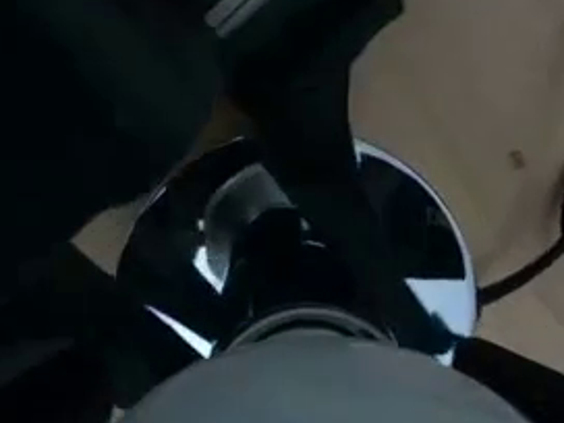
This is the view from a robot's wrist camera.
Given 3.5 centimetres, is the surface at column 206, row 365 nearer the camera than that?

no

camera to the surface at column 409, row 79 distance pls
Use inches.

7.7 inches

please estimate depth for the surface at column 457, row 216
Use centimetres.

20.1 centimetres

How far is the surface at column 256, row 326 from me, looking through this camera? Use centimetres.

13.6 centimetres

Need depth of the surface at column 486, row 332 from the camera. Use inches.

8.2 inches

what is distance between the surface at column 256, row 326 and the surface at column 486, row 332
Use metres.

0.099 metres

